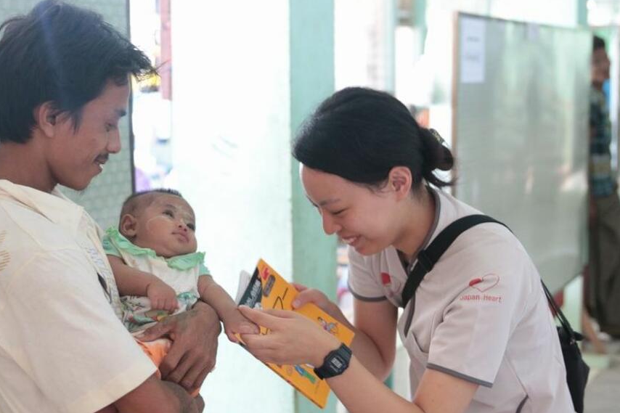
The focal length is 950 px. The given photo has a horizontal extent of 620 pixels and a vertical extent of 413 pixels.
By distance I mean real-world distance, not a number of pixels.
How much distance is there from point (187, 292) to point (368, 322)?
54 centimetres

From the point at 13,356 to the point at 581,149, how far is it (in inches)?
174

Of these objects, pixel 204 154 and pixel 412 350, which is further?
pixel 204 154

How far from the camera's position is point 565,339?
1967 millimetres

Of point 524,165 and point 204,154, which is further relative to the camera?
point 524,165

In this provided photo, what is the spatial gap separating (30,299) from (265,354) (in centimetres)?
45

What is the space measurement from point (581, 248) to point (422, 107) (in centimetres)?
258

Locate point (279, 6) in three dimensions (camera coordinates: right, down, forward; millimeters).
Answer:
(-91, -585, 2796)

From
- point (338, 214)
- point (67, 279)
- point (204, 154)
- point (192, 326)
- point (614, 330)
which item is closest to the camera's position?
point (67, 279)

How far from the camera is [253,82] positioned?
2866 millimetres

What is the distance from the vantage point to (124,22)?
87.6 inches

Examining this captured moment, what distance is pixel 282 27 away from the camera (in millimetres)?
2801

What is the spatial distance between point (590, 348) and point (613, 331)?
0.37 m

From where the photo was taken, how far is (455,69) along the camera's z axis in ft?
10.8

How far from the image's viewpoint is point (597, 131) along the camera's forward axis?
5475 mm

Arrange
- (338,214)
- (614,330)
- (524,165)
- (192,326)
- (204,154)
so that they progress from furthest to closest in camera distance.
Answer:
(614,330) → (524,165) → (204,154) → (338,214) → (192,326)

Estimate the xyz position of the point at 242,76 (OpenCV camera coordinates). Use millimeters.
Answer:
(-204, -394, 2879)

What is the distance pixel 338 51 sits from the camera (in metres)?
12.3

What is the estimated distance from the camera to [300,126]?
1804 mm

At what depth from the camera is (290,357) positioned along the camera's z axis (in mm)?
1535

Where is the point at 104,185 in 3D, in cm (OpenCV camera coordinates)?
(-48, -5, 220)

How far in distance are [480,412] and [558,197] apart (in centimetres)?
318

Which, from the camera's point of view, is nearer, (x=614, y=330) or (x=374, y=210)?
(x=374, y=210)
